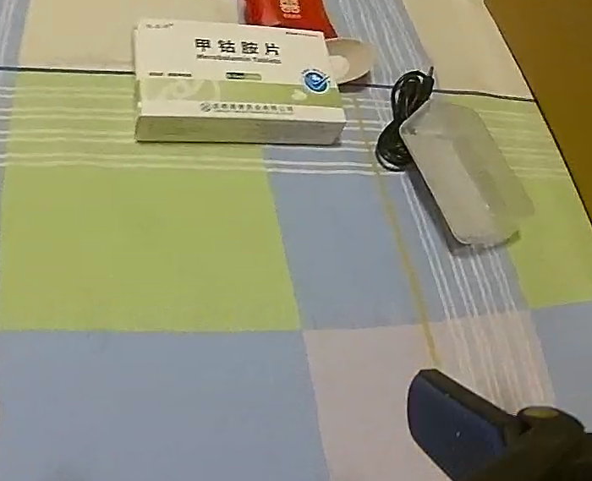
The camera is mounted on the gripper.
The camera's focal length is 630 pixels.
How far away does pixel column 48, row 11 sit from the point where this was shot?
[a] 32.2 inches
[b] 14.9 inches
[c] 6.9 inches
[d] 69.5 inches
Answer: [b] 14.9 inches
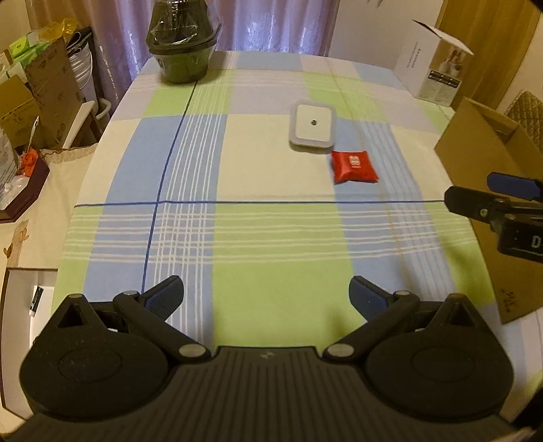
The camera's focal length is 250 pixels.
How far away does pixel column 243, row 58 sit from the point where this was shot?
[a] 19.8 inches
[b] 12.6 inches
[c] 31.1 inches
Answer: [a] 19.8 inches
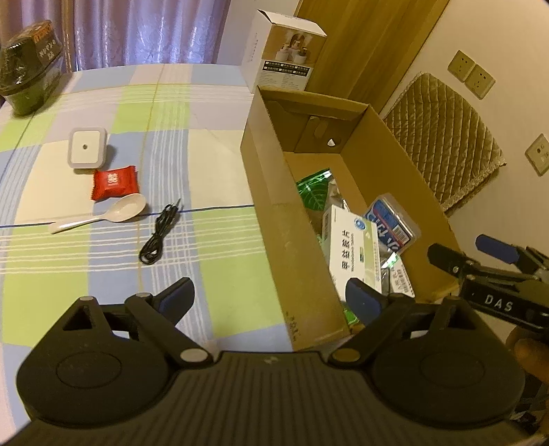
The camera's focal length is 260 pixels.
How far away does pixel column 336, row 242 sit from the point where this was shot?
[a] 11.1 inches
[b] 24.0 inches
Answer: [a] 11.1 inches
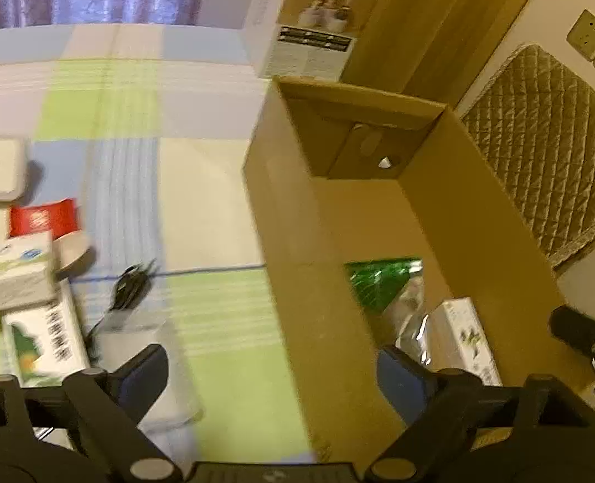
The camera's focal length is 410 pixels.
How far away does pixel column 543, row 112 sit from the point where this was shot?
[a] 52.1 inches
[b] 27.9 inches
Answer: [b] 27.9 inches
